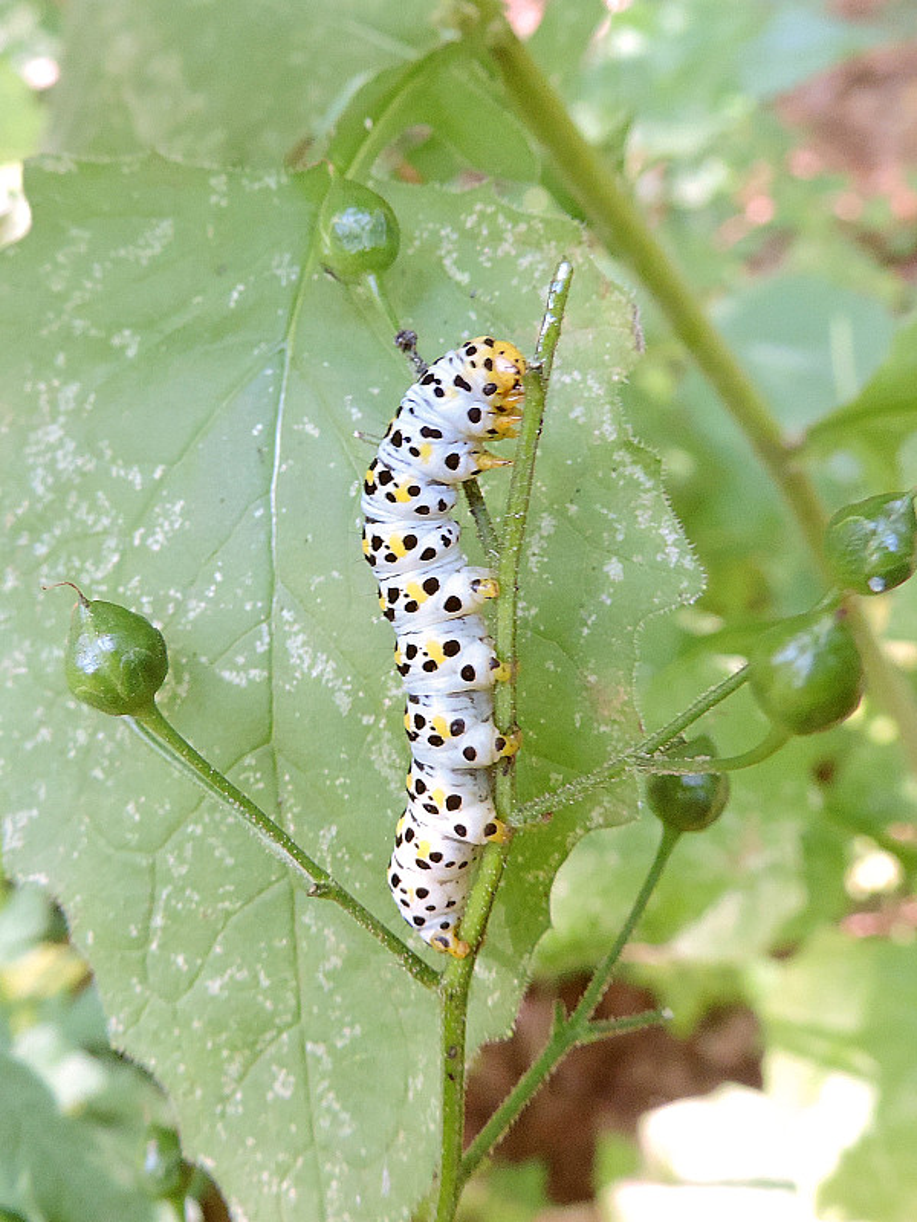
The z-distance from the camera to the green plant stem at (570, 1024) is 0.104 meters.
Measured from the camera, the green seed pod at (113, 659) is 0.100 meters away.
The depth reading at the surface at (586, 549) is 0.109 meters.
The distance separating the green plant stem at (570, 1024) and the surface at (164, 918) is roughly 0.030 meters.
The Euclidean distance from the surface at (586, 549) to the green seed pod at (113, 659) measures 0.032 meters.
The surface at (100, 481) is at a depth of 0.118 meters.
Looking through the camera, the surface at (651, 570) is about 0.107 meters away.
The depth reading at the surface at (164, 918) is 0.112 meters.
